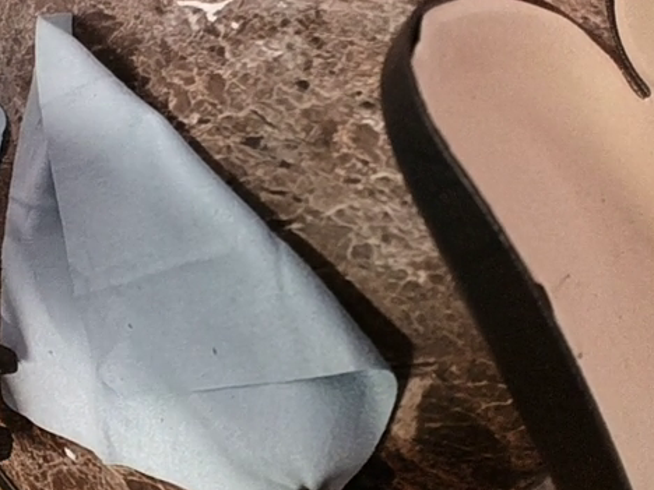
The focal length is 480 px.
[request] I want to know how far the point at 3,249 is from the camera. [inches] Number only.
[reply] 5.3
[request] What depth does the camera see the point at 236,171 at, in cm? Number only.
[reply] 10.9
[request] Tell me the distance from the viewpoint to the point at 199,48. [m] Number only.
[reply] 0.112
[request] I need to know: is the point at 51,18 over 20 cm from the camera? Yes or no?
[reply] no
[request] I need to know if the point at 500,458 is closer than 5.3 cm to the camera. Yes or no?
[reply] no
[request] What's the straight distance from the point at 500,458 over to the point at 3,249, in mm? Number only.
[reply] 157
